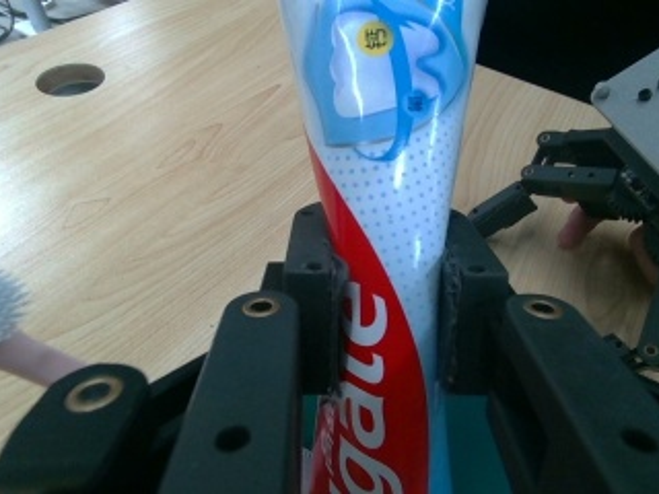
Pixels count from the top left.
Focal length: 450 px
How much extra distance from the camera does the spot at pixel [202, 346] have compared with the toothpaste tube located at [386, 173] (mm)? Digits only.
137
Ranking the spot at pixel [147, 182] and the spot at pixel [375, 241] by distance from the camera, which comes out farther?
spot at pixel [147, 182]
200 mm — is the spot at pixel [445, 309] closer than that to the camera? Answer yes or no.
yes
